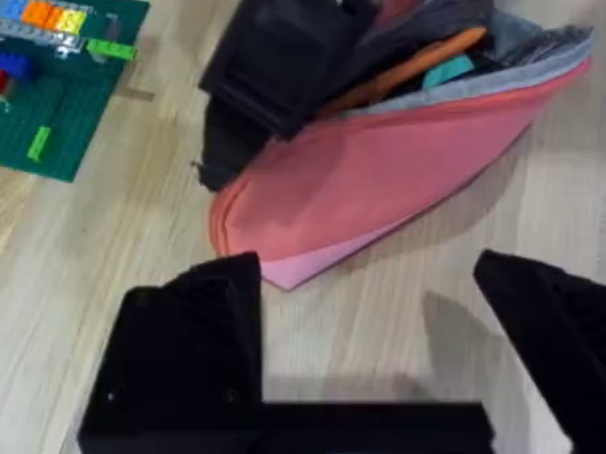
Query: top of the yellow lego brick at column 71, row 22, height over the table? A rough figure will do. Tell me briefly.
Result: It reaches 59 mm.
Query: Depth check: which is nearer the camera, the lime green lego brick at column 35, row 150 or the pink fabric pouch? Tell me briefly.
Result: Should be the pink fabric pouch.
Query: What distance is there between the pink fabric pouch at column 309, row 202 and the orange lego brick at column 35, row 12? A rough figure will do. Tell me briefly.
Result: About 221 mm apart.
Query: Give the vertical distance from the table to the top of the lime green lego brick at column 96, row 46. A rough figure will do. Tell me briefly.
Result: It reaches 56 mm.
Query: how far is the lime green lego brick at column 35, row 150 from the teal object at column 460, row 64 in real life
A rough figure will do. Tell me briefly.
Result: Around 284 mm, point to point.
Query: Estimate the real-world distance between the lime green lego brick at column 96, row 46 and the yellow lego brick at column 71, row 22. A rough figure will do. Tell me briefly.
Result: Somewhere around 26 mm.
